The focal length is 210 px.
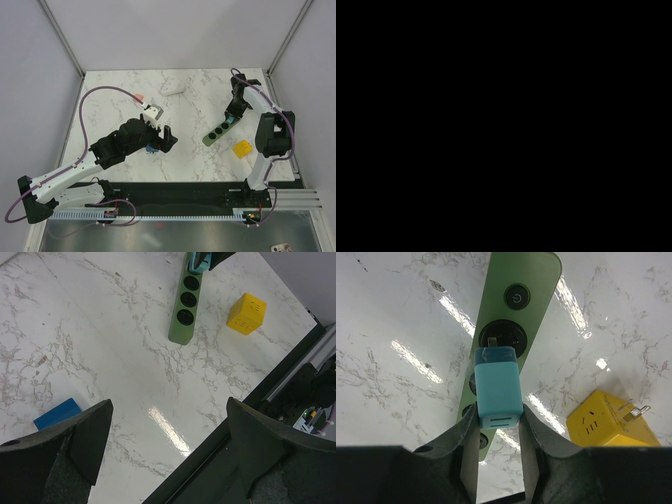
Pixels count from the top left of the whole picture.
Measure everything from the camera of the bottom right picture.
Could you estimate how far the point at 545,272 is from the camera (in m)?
0.13

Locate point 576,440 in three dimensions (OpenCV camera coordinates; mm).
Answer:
(81, 69, 225)

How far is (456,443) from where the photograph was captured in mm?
78

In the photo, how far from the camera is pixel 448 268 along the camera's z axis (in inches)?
6.00

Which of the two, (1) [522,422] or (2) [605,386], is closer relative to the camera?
(1) [522,422]

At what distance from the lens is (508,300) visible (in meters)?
0.14

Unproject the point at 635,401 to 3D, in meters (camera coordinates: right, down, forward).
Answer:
(0.155, 0.027, 0.238)

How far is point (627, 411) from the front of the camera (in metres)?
0.21

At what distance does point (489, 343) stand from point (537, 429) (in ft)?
0.27

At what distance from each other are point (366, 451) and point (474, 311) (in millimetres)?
155

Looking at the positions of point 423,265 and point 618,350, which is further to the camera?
point 618,350

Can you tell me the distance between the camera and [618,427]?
18.8 centimetres

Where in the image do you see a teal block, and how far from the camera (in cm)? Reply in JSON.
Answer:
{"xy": [497, 383], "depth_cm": 12.4}

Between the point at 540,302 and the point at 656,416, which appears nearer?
the point at 540,302

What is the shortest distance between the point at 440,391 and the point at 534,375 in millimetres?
107

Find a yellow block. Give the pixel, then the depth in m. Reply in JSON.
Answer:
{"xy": [612, 422], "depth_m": 0.190}

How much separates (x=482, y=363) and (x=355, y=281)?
0.412 ft

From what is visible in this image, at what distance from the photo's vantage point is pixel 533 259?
0.12 meters

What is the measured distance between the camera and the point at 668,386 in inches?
8.79
